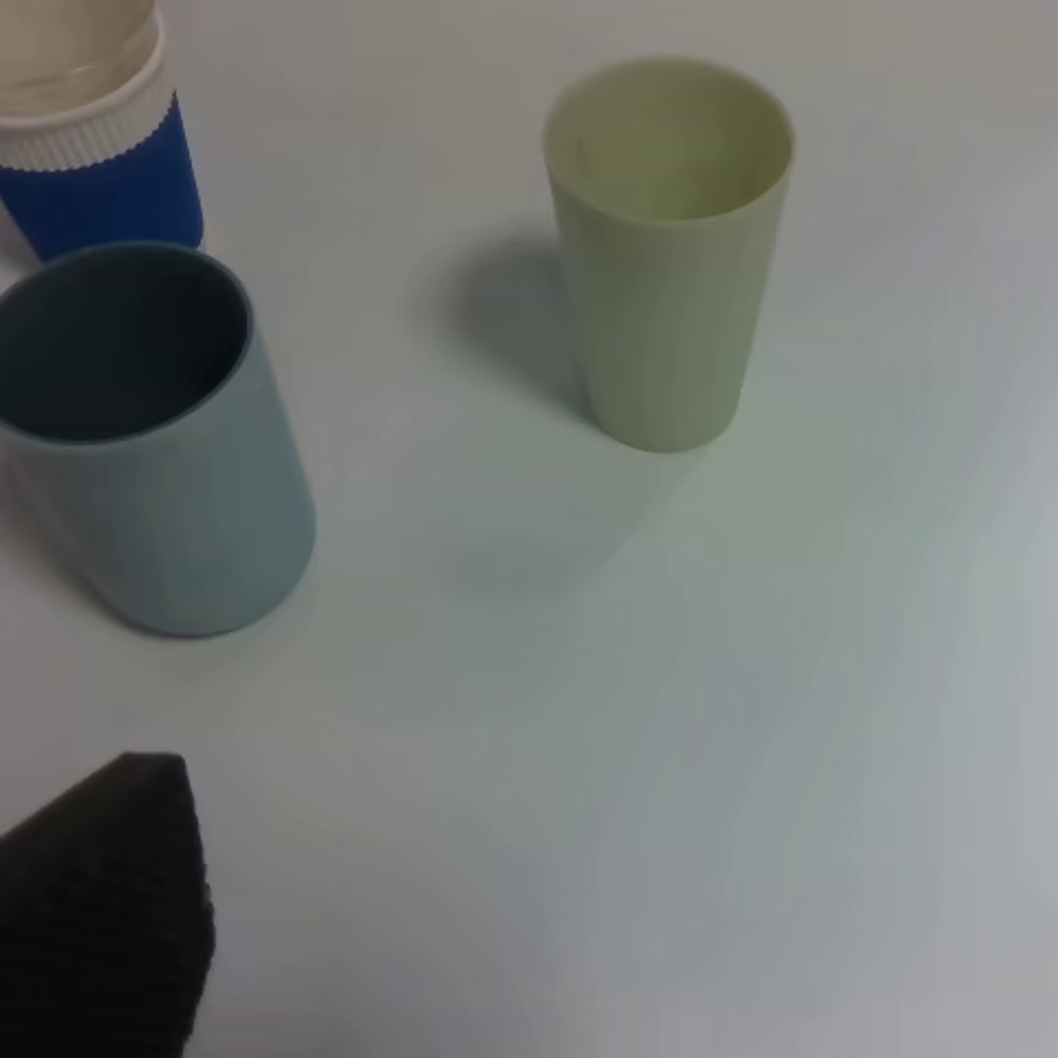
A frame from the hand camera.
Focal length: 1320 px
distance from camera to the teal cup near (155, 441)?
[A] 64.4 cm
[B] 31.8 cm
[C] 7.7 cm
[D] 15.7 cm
[B] 31.8 cm
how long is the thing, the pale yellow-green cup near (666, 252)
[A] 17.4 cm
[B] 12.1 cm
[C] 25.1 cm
[B] 12.1 cm
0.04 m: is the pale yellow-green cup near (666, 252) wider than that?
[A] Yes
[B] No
[A] Yes
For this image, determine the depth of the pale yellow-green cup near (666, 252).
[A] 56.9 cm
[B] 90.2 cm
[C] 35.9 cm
[C] 35.9 cm
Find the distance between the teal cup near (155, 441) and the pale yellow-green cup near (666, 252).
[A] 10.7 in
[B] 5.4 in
[B] 5.4 in
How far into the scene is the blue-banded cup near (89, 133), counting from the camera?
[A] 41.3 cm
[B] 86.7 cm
[A] 41.3 cm
